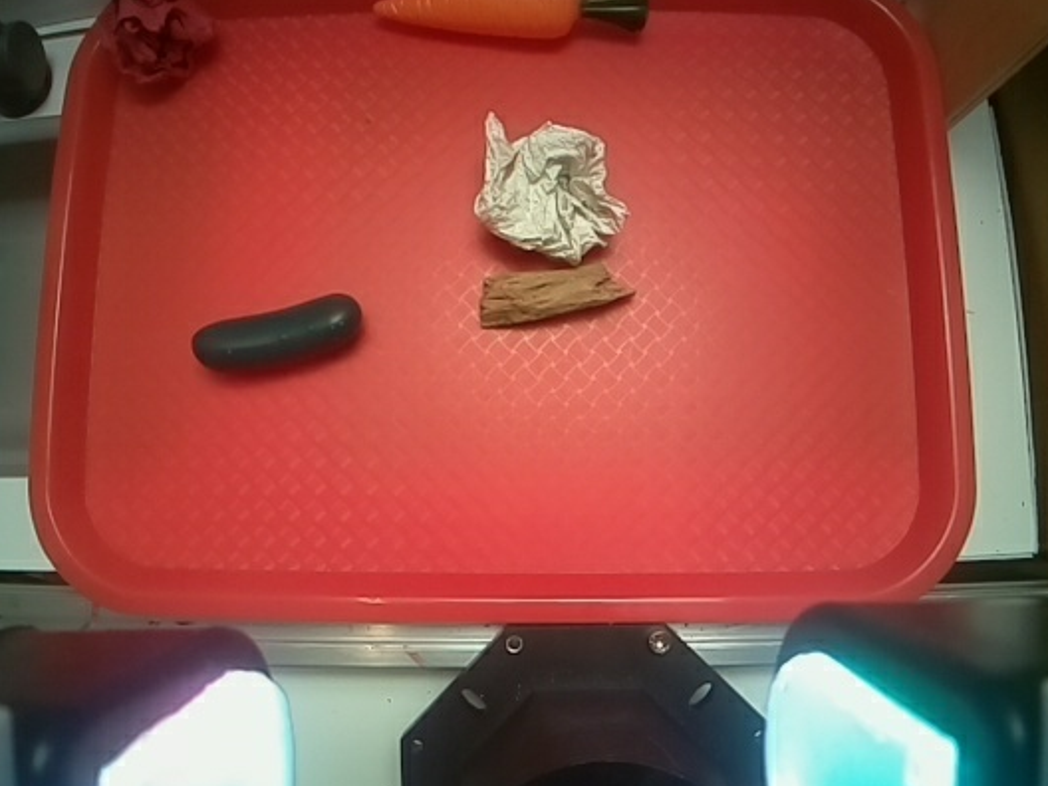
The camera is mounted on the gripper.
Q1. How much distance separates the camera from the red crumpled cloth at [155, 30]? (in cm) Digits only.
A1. 28.4

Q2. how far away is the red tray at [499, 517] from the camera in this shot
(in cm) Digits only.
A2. 28.4

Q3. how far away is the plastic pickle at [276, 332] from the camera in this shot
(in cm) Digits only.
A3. 27.6

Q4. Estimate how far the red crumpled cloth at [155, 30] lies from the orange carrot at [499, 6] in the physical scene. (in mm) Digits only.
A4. 158

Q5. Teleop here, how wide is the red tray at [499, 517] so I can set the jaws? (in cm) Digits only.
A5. 26.3

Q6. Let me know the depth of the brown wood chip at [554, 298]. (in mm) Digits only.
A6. 280

